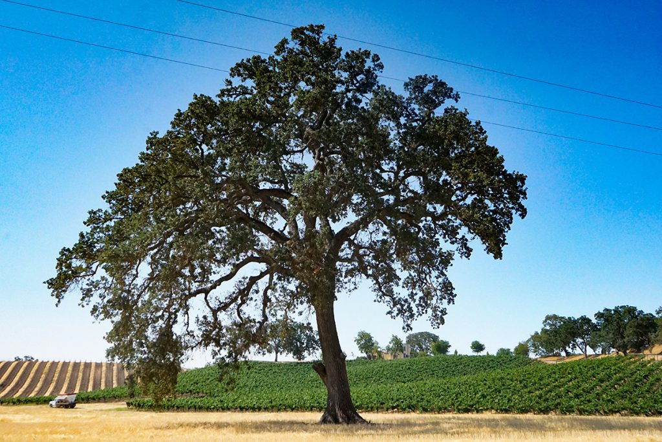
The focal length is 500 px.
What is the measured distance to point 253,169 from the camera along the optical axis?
20.3 meters

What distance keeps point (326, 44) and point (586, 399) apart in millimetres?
27391

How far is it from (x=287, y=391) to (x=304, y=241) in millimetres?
33396

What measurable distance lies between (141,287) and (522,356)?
5669 cm

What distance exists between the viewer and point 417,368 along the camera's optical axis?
194 feet

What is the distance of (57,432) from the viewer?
1883 centimetres

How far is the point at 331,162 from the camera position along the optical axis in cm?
2189

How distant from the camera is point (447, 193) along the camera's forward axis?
2114 cm

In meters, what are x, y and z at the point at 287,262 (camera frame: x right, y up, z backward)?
(-1.69, -1.60, -19.39)

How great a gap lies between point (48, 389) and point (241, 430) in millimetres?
50824

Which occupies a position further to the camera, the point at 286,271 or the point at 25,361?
the point at 25,361

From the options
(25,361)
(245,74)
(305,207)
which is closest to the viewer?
(305,207)

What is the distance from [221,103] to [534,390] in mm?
30012

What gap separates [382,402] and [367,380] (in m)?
21.2

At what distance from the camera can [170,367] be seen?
20.4 meters

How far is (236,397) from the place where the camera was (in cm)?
4234

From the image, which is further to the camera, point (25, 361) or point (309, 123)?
point (25, 361)

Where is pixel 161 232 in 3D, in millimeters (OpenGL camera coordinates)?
(-6840, -471, -20234)

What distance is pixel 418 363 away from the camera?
62.1 metres

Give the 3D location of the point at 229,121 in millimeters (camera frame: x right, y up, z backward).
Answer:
(-4195, 4101, -20734)

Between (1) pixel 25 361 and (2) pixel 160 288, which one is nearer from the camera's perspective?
(2) pixel 160 288

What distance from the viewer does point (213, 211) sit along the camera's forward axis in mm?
19656

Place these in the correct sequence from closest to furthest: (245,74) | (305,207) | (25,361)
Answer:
1. (305,207)
2. (245,74)
3. (25,361)
